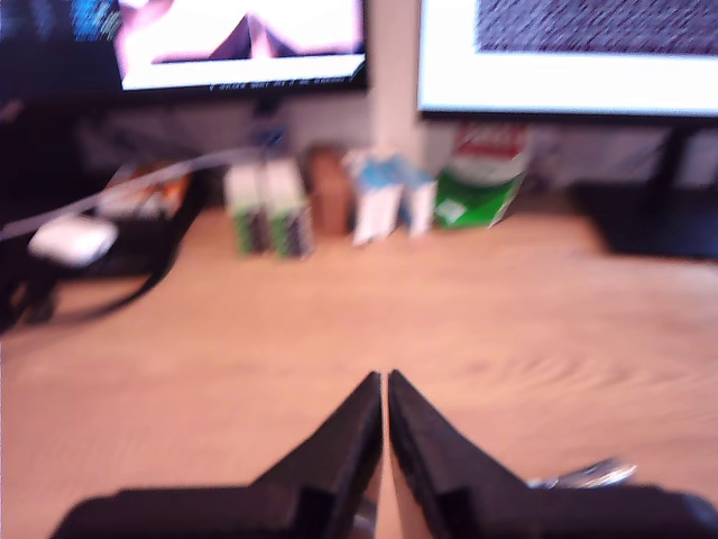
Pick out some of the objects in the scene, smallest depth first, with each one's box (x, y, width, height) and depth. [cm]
1. shiny metal object: [527, 458, 110, 30]; 25.3 cm
2. black computer monitor: [0, 0, 367, 104]; 41.0 cm
3. white computer mouse: [28, 216, 90, 52]; 42.0 cm
4. black computer monitor: [417, 0, 301, 258]; 42.5 cm
5. green and white packet: [434, 124, 96, 104]; 54.8 cm

